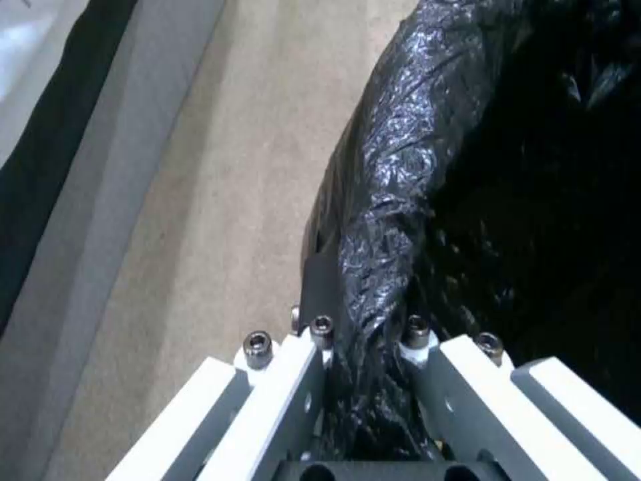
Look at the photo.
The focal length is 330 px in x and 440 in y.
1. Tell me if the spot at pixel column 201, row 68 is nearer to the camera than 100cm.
yep
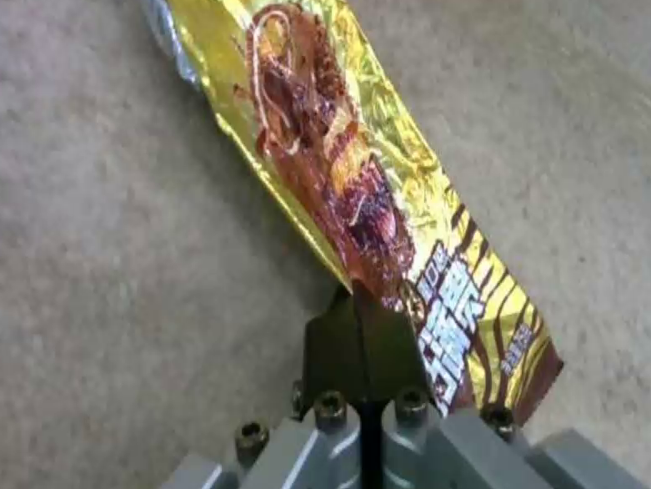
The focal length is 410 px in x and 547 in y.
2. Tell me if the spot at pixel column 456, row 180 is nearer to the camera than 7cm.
nope
